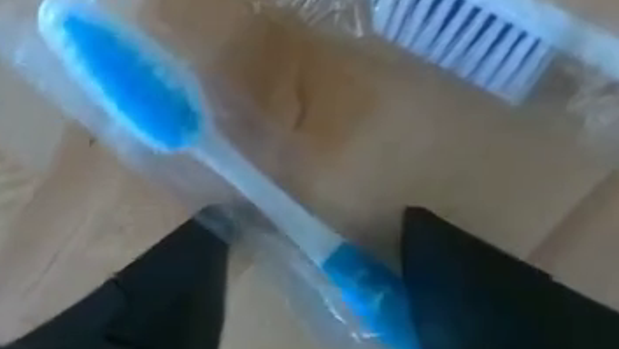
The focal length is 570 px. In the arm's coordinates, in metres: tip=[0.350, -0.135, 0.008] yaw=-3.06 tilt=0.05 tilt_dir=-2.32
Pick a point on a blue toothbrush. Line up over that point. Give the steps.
Blue toothbrush: pixel (139, 83)
Spot straight below the gripper: (315, 230)
Offset right in the image ~ -0.030 m
Offset up in the image ~ 0.032 m
Image right, in the arm's axes = (cos(yaw), sin(yaw)) = (cos(-3.06), sin(-3.06)) = (-0.997, -0.082)
Image up, in the arm's axes = (-sin(yaw), cos(yaw)) = (0.082, -0.997)
Move = offset right * image right + offset up * image up = -0.030 * (-0.997, -0.082) + 0.032 * (0.082, -0.997) = (0.033, -0.029) m
New position = tip + move = (0.350, -0.135) + (0.033, -0.029) = (0.383, -0.164) m
Length of the move = sqrt(0.033**2 + (-0.029)**2) = 0.044 m
Lined up before the move (within 0.02 m)? 0.044 >= 0.02, so no
